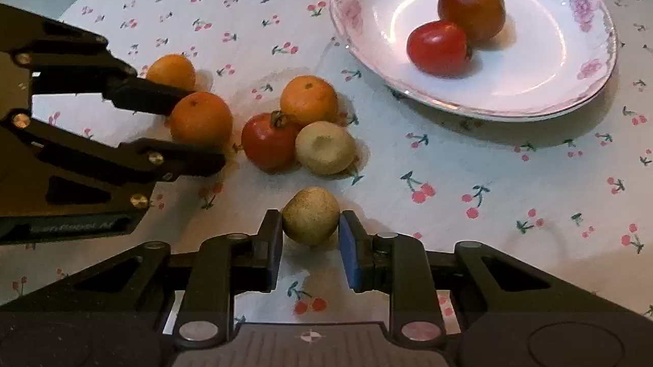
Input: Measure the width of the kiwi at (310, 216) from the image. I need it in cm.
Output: around 2.3 cm
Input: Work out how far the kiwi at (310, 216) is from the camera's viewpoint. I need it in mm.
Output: around 139 mm
